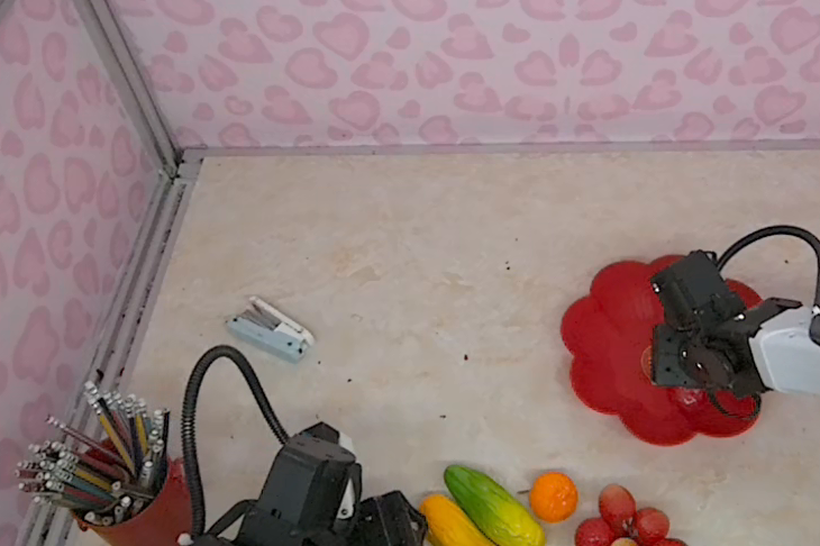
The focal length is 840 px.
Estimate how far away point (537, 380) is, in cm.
99.5
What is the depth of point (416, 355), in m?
1.02
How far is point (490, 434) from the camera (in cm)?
95.0
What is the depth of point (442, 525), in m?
0.85
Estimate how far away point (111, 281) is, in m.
1.14
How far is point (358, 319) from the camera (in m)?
1.05
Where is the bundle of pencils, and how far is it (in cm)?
(103, 469), 80.8 cm
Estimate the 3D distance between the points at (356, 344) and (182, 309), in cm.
23.1
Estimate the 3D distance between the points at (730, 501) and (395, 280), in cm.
48.8
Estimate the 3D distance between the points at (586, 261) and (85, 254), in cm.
64.0
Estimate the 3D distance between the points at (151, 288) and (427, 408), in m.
0.42
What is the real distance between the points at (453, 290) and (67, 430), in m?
0.46
